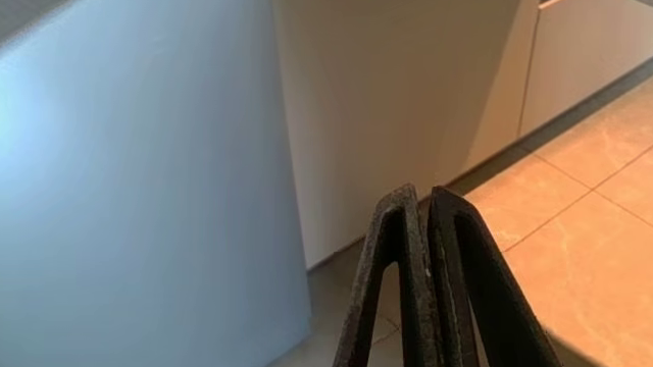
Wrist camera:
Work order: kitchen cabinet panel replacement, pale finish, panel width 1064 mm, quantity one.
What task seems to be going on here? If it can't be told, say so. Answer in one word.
Unclear
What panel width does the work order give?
The work order gives a panel width of 1064 mm.
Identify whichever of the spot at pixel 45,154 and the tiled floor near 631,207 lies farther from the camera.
the tiled floor near 631,207
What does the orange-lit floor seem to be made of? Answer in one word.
Tile
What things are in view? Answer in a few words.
Dark gripper, bluish panel, pale cabinets, tiled floor
